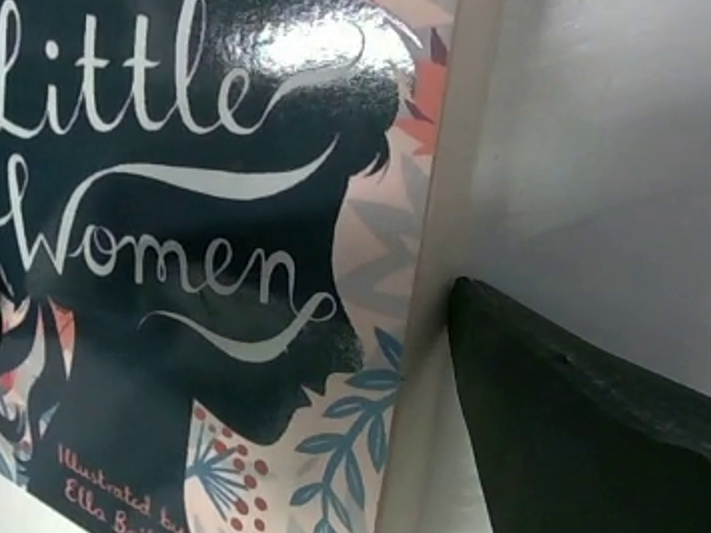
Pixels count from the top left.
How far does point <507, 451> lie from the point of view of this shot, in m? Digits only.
0.123

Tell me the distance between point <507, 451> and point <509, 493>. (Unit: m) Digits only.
0.006

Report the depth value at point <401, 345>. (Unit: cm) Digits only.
13.5

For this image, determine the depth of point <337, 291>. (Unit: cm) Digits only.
13.6

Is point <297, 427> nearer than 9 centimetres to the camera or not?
no

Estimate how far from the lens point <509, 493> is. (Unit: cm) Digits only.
12.2

